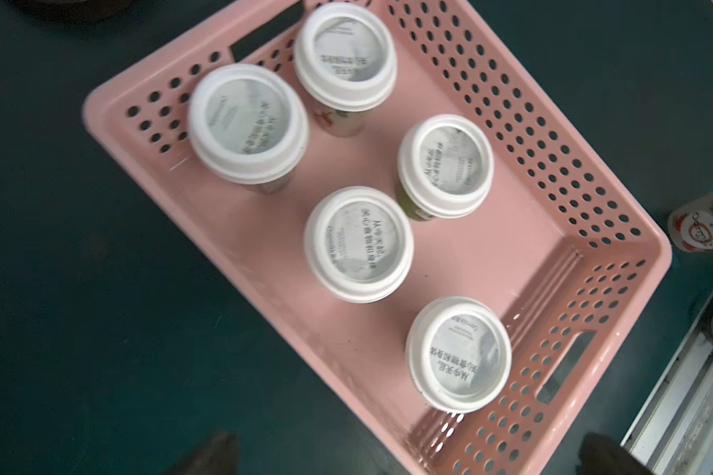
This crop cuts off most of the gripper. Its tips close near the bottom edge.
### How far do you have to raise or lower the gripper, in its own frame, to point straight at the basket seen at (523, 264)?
Down 7 cm

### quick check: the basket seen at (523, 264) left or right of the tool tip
Right

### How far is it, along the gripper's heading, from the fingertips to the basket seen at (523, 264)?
About 23 cm

